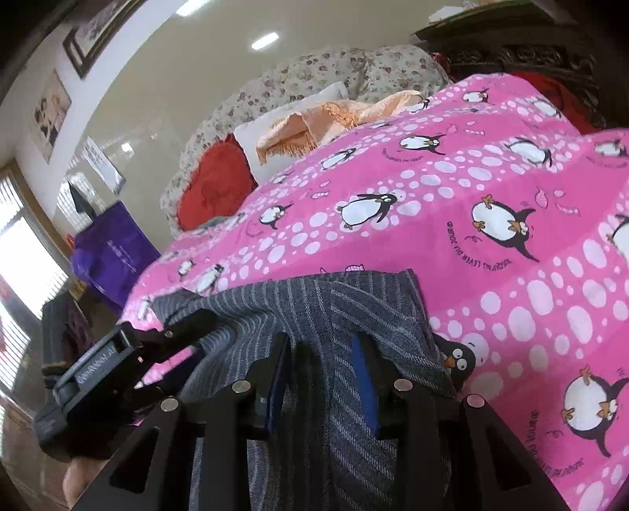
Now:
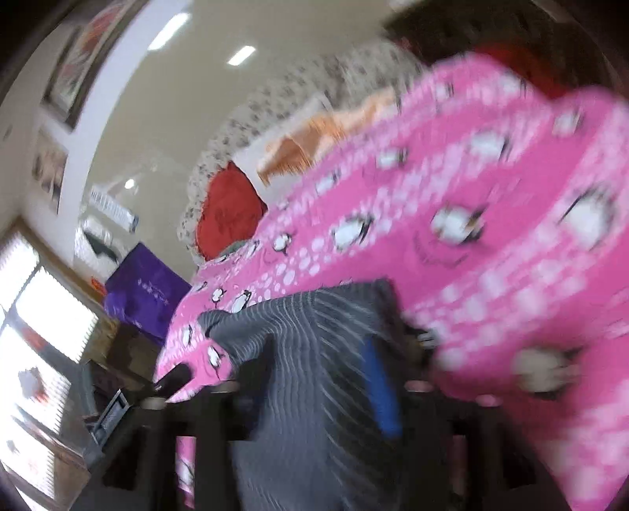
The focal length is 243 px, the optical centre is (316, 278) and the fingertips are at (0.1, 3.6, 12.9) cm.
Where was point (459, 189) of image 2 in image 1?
[502, 185]
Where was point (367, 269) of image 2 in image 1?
[385, 256]
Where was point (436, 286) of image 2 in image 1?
[472, 291]
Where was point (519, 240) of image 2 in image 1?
[568, 252]
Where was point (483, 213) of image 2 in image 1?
[527, 218]
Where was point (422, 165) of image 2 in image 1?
[456, 155]
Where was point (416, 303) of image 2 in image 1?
[446, 310]
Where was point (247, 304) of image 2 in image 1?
[217, 281]
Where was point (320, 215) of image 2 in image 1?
[325, 188]
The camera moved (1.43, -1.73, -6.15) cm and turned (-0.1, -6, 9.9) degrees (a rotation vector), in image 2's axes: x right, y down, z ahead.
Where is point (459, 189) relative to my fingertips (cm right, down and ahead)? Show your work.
In image 1: (502, 185)
Lens distortion: too large to triangulate
Estimated depth ≈ 19.0 cm
Right of the camera ≈ 13.5 cm
Down from the camera ≈ -8.4 cm
From the fingertips = (right, down, depth) - fingertips = (13.5, -8.4, 19.0) - (0.1, 3.6, 12.9) = (13.4, -12.0, 6.1) cm
Is that point where the fingertips would close? no
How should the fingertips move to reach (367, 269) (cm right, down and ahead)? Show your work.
In image 1: (385, 256)
Lens distortion: small
Without the rotation = (385, 256) rotated by (0.1, 6, -9.9) degrees = (408, 241)
Disparity in x = 408 - 367 = 41 px
Pixels from centre = 408 - 316 = 92 px
Depth = (focal length * move right - pixels from centre * move ahead) / disparity = (243 * 1.43 - 92 * (-6.15)) / 41 = (347.49 - (-565.8)) / 41 = 913.29 / 41 = 22.3 cm
Right of the camera = (x - centre x) * depth / focal length = (367 - 316) * 22.3 / 243 = 4.7 cm
Down from the camera = (y - centre y) * depth / focal length = (269 - 278) * 22.3 / 243 = -0.8 cm
From the fingertips = (right, down, depth) - fingertips = (4.7, -0.8, 22.3) - (0.1, 3.6, 12.9) = (4.6, -4.4, 9.4) cm
Is that point where the fingertips would close? no
